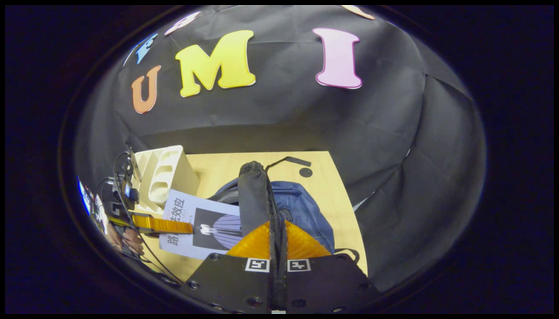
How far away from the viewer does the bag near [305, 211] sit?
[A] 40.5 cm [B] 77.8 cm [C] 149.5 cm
A
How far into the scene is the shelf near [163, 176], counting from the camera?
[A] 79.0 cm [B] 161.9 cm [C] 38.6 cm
C
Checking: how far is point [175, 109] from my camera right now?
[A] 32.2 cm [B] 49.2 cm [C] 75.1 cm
B
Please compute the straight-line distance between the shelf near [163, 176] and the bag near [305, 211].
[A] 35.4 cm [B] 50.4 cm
B
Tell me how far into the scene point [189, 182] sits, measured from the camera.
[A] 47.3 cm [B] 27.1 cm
A
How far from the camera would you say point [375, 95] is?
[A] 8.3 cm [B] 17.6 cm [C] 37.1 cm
C
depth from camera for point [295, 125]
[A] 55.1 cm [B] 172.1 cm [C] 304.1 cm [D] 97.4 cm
A
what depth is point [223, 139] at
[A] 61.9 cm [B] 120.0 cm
A
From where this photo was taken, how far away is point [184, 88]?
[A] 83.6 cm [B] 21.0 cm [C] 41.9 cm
C
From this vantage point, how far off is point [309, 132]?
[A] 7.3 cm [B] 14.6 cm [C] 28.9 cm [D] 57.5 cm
D
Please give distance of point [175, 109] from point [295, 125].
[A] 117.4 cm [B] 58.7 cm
B
